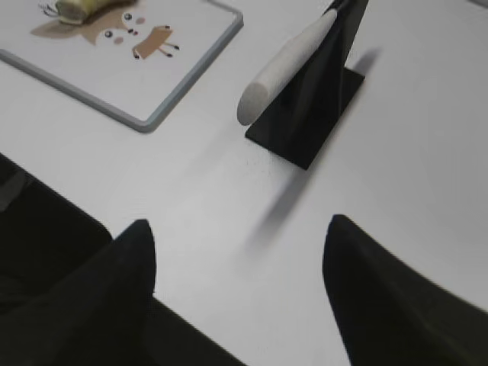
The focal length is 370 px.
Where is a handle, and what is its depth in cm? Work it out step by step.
Position in the image: (286, 66)
Edges: (275, 55), (296, 73)
Size in pixels = sqrt((296 - 275)**2 + (73 - 55)**2) = 28 px
True size ~ 2.0 cm
Depth = focal length * true size / size in pixels = 370 * 2.0 / 28 = 26.4 cm
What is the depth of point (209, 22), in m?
0.487
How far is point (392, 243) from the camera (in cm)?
35.6
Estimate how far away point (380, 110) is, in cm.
43.7
